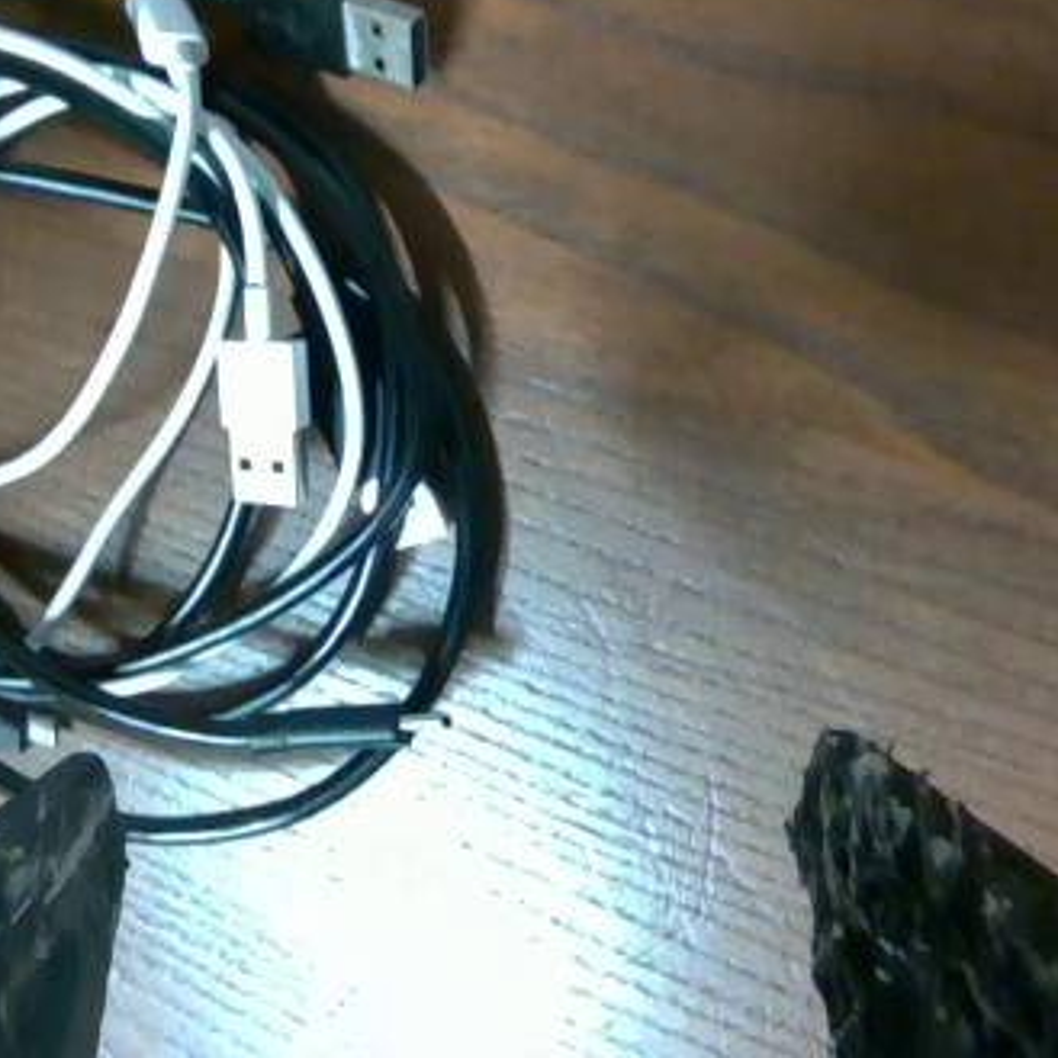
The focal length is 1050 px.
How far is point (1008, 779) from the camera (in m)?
0.154
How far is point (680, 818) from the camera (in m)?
0.169
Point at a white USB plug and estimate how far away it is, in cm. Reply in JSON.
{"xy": [265, 384], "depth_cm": 16.0}
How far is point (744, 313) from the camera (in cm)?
15.8
